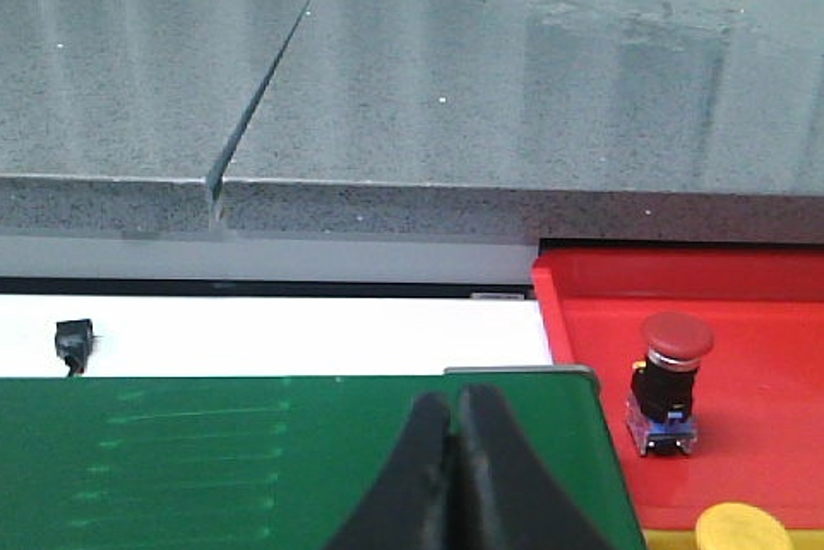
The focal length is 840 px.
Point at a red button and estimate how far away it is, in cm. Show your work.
Position in the image: (674, 334)
Endpoints: (644, 336), (713, 336)
Span in the image = 713 − 644 = 69 px
Actual span ≈ 3.6 cm
Distance from the camera = focal length × actual span ÷ span in the image = 840 × 3.6 ÷ 69 = 43.8 cm
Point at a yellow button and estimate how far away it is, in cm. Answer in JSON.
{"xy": [742, 540], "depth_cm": 33.5}
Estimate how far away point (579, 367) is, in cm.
43.7
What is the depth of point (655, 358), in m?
0.45
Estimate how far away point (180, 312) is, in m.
0.58
